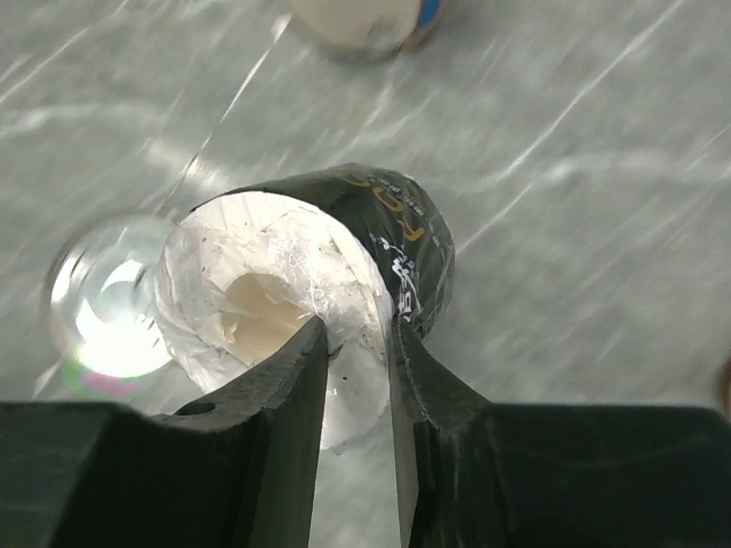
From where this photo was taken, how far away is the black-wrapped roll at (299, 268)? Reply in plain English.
Its depth is about 15.1cm.
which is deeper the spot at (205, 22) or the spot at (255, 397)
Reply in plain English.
Farther: the spot at (205, 22)
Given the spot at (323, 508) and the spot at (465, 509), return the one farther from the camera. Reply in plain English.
The spot at (323, 508), it's more distant.
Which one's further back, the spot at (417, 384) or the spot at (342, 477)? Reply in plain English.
The spot at (342, 477) is deeper.
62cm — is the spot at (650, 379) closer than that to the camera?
yes
